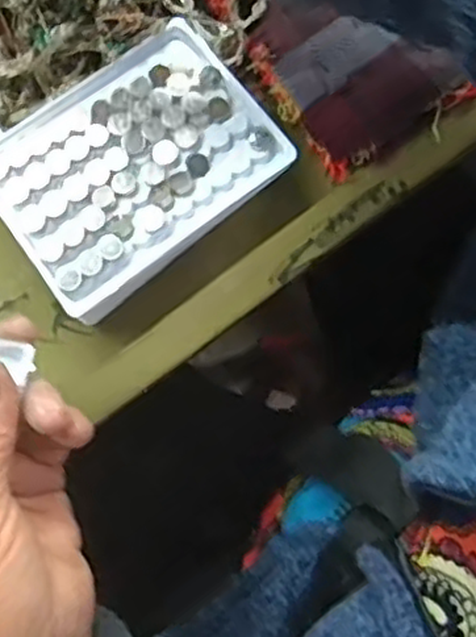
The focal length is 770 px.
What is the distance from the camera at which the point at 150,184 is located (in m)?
0.353

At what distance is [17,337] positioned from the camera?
0.971ft

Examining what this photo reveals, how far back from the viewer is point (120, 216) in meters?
0.352

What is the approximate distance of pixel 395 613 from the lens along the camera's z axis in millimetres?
308

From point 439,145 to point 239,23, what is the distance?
0.119m

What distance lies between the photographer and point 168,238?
35.7 centimetres

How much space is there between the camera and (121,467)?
21.74 inches

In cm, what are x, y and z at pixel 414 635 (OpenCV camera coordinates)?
(5.6, 10.1, 29.2)

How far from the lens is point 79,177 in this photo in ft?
1.139

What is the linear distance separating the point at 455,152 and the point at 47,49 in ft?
0.692

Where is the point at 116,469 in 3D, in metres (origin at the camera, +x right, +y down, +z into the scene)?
(-0.086, 0.099, 0.551)

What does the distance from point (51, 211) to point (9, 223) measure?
2.0cm

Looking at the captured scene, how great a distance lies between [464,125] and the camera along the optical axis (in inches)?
15.78

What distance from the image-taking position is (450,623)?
30.9 cm

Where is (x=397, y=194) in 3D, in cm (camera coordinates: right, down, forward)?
(7.9, -6.4, 39.7)

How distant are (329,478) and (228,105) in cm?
19.8

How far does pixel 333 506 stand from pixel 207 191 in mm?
181
